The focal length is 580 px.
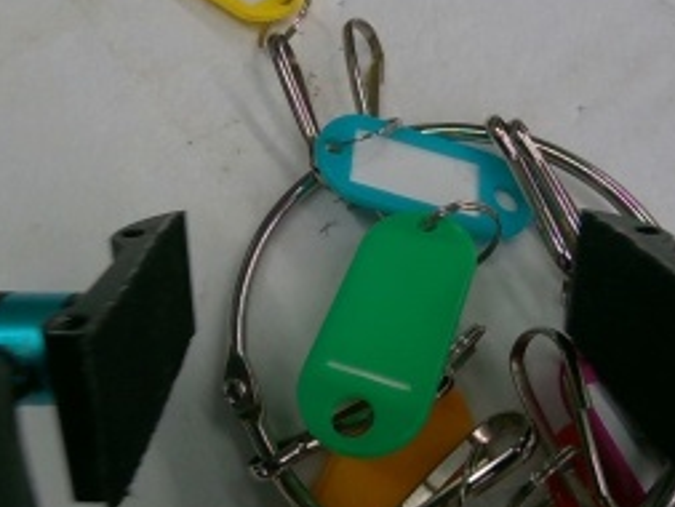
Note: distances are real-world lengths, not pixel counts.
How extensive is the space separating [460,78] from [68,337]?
0.112m

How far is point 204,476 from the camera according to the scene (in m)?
0.106

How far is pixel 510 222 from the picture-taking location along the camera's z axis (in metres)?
0.120

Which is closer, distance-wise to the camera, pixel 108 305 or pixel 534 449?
pixel 108 305

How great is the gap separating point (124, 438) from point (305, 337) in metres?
0.050

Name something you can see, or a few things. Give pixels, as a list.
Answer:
- key ring (396, 308)

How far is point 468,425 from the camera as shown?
10.2 cm

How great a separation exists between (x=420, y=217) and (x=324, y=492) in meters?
0.052

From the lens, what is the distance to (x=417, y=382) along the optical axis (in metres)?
0.091

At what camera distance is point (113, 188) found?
13.0 centimetres

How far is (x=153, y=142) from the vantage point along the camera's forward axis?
135mm

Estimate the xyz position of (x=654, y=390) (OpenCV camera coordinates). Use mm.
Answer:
(40, 17, 75)

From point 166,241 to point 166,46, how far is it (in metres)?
0.083

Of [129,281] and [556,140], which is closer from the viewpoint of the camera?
[129,281]

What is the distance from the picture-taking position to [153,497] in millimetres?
105

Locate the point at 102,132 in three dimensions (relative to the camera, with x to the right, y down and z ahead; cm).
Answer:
(-5.6, -2.9, 13.6)

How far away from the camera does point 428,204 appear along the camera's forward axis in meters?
0.114

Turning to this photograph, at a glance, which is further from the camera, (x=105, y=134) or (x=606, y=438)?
(x=105, y=134)
